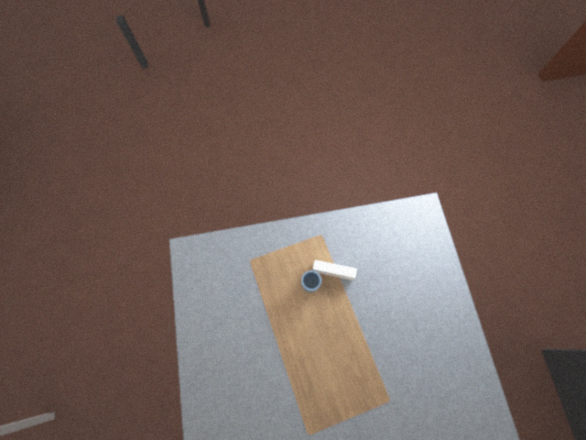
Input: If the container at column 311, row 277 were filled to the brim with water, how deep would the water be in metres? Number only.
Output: 0.057
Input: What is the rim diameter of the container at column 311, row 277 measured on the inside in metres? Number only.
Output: 0.050
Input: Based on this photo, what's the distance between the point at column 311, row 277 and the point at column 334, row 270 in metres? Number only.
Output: 0.080
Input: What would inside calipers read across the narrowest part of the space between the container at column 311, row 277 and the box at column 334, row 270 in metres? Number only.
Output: 0.009
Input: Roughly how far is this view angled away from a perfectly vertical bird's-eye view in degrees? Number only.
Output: 19
